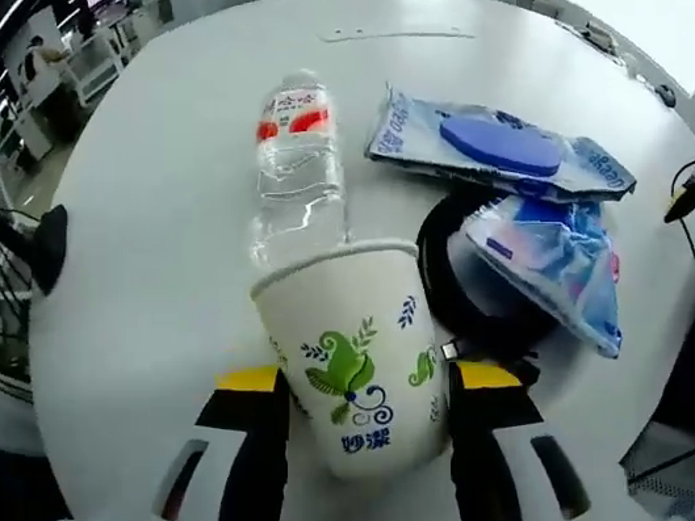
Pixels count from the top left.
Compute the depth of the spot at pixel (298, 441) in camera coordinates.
4.7 inches.
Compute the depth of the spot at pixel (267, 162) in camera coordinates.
5.3 inches.
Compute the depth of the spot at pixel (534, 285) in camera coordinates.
3.9 inches.
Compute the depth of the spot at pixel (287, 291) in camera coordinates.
3.5 inches.
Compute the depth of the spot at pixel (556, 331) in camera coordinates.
5.3 inches.
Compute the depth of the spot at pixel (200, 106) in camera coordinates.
9.7 inches.
